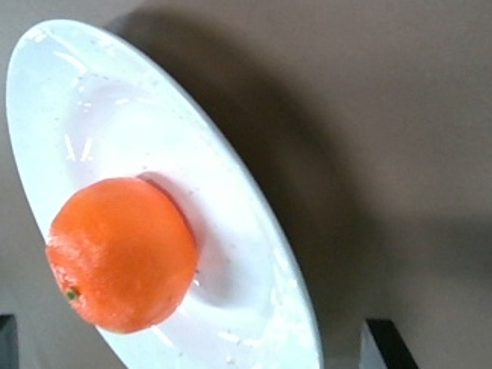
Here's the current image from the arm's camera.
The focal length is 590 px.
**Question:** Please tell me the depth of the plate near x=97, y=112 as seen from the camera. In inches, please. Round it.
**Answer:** 12 in.

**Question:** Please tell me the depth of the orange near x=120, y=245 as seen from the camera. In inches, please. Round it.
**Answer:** 10 in.

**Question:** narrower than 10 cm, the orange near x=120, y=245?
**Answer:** Yes.

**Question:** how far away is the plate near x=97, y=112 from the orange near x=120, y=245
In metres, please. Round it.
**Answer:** 0.07 m.

